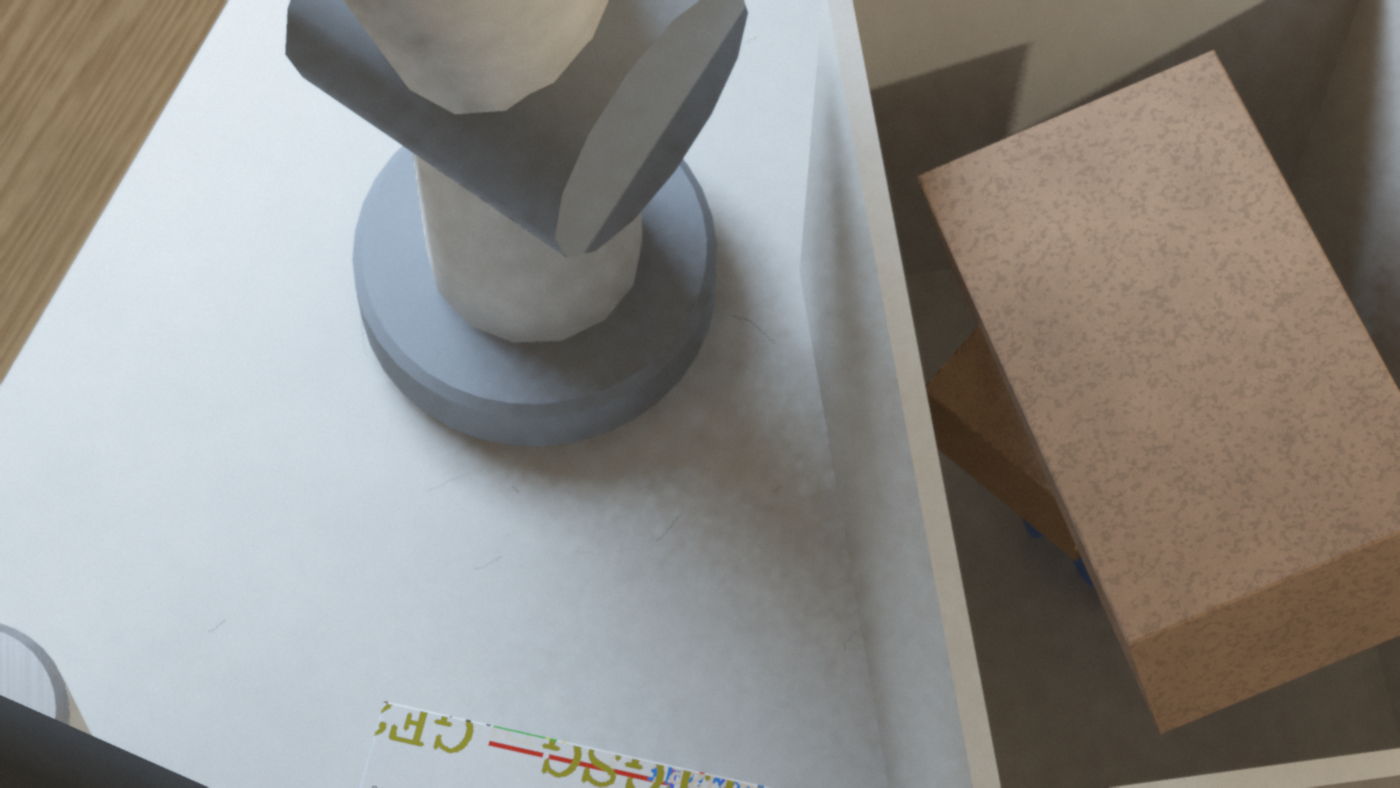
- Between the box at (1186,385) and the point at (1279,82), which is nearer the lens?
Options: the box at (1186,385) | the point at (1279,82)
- the box at (1186,385)
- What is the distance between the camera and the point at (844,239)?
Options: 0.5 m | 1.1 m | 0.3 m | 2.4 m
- 1.1 m
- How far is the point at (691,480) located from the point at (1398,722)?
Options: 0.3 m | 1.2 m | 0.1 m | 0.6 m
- 0.3 m
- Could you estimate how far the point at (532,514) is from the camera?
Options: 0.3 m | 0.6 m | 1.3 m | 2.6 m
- 1.3 m
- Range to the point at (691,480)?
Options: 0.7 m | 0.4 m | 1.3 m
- 1.3 m
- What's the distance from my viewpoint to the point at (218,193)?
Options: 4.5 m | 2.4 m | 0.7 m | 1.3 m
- 1.3 m
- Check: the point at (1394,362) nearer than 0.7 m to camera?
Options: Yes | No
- No
